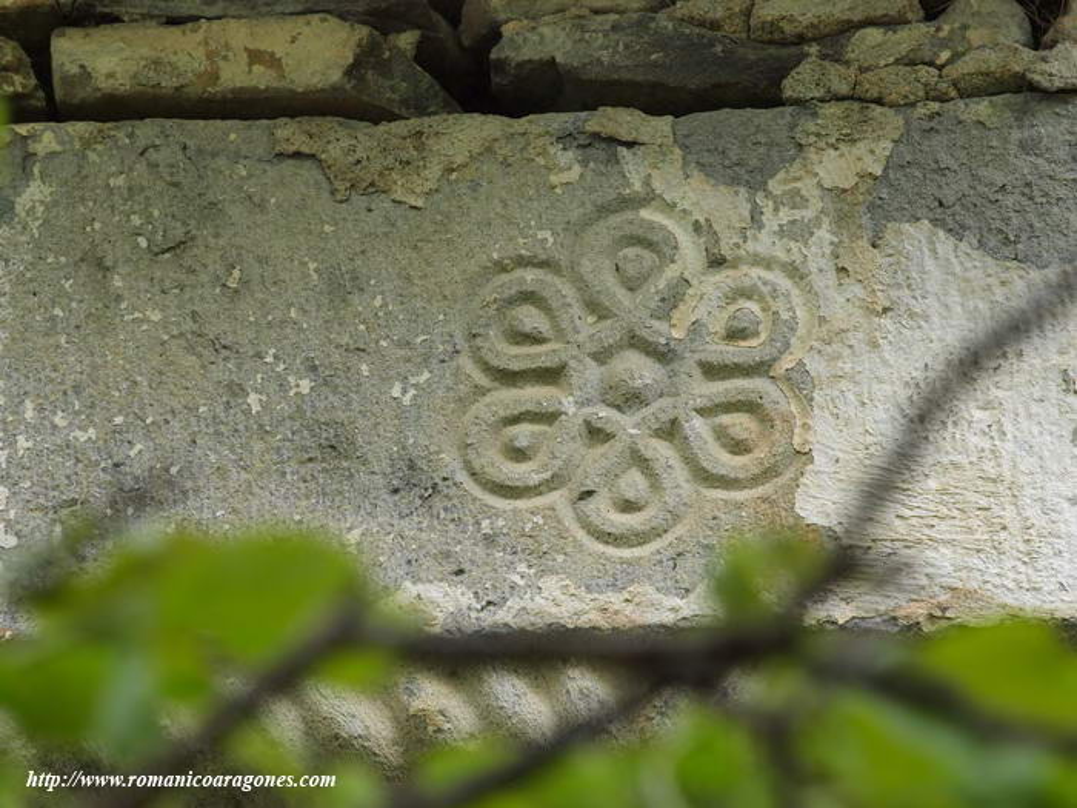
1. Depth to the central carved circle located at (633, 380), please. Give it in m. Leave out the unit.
2.22
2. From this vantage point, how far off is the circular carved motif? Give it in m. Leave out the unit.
2.22
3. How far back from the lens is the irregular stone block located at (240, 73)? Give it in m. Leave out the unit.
2.37
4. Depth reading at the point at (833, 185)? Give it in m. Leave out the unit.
2.27
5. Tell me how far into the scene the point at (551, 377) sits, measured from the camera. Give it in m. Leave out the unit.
2.24
